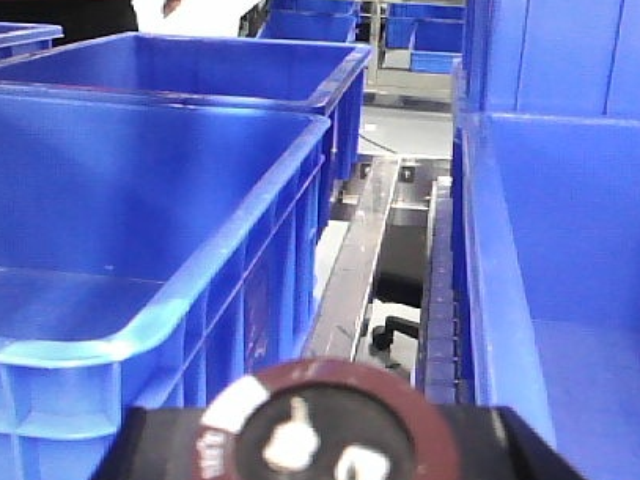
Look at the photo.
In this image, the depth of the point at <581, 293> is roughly 601 mm.
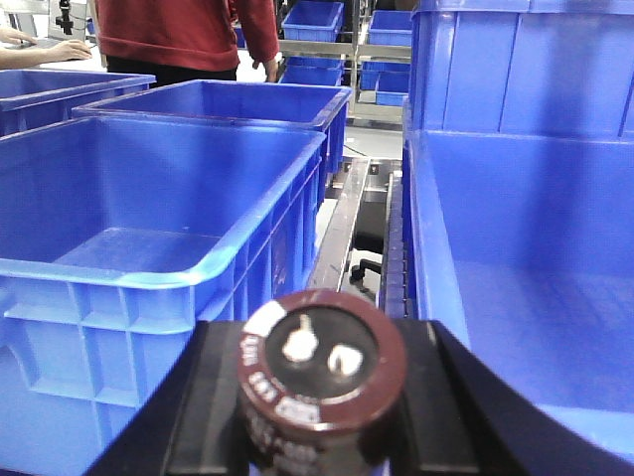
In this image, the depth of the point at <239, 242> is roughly 276 mm.
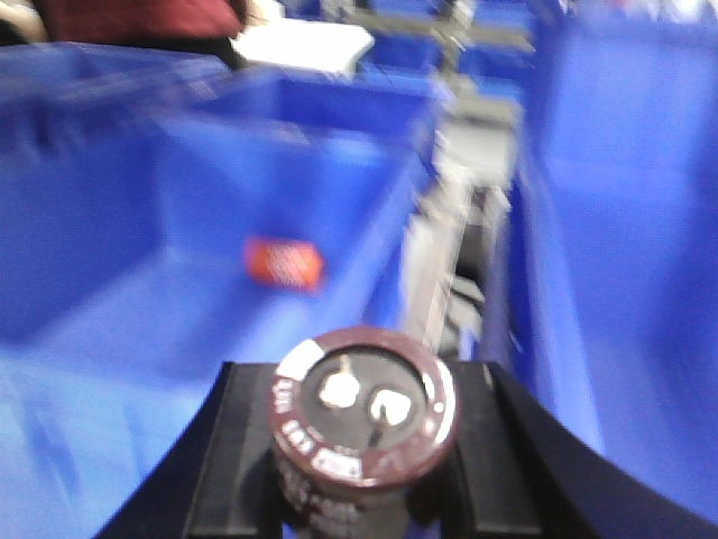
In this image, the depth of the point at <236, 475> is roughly 82 mm.
